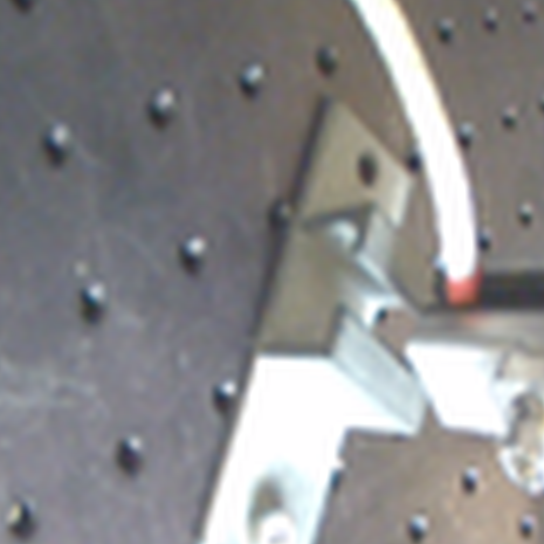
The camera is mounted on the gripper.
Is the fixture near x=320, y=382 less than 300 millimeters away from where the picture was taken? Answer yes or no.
Yes
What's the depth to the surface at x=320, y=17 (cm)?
17.8 centimeters
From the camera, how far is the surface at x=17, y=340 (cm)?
12.9 centimeters
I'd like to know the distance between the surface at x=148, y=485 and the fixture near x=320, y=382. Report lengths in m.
0.039 meters
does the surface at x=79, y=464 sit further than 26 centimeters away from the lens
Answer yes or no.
No
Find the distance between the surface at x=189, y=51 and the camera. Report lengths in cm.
15.5 centimeters
